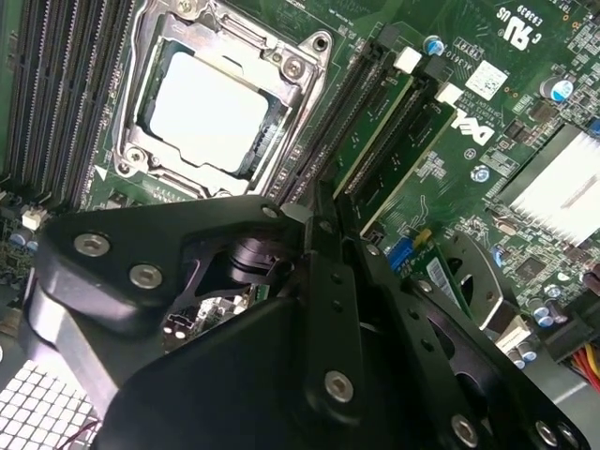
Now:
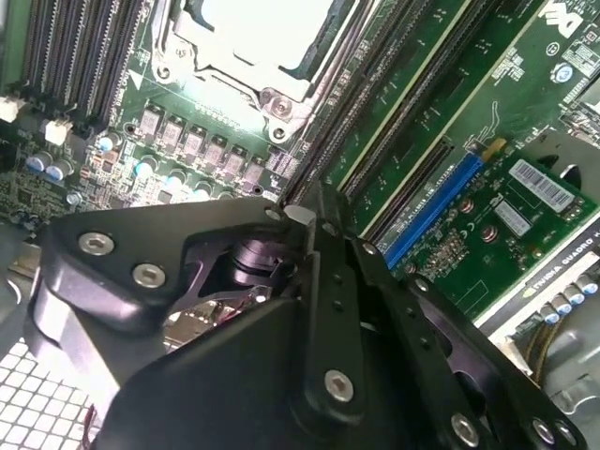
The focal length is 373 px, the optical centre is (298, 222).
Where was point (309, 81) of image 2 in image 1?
[249, 179]
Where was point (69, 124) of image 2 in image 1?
[43, 212]
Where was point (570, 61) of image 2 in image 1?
[487, 164]
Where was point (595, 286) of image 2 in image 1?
[534, 354]
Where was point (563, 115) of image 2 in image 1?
[487, 208]
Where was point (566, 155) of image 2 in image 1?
[468, 261]
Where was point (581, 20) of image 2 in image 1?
[493, 131]
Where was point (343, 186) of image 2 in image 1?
hidden
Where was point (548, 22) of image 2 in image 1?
[463, 132]
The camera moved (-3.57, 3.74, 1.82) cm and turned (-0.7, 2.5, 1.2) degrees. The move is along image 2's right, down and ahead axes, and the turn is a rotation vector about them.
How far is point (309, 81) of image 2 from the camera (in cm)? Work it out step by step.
Same point in image 1: (249, 179)
Lens distortion: small
With the camera's turn undone = (249, 179) rotated by (0.7, -2.5, -1.2) degrees = (231, 175)
Parallax in y = 175 - 81 = 94 px
Pixels from centre = 175 - 222 = -47 px
Depth = (focal length × move down - pixels from centre × move ahead) / parallax = (373 × 3.74 - (-47) × 1.82) / 94 = (1395.02 - (-85.54)) / 94 = 1480.56 / 94 = 15.8 cm
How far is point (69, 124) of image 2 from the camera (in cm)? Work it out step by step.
Same point in image 1: (43, 212)
Lens distortion: small
With the camera's turn undone = (43, 212) rotated by (0.7, -2.5, -1.2) degrees = (18, 213)
Parallax in y = 213 - 124 = 89 px
Pixels from centre = 213 - 222 = -9 px
Depth = (focal length × move down - pixels from centre × move ahead) / parallax = (373 × 3.74 - (-9) × 1.82) / 89 = (1395.02 - (-16.38)) / 89 = 1411.4 / 89 = 15.9 cm
